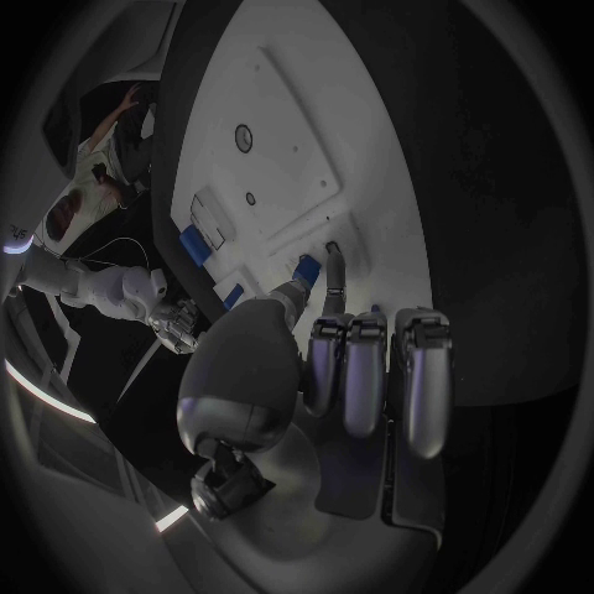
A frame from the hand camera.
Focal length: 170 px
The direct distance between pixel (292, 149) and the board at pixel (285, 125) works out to 16 mm.
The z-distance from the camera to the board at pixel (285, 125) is 103 mm.
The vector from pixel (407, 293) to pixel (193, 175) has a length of 297 mm.
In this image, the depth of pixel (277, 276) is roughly 220 mm.
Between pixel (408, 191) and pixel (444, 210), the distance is 32 mm.
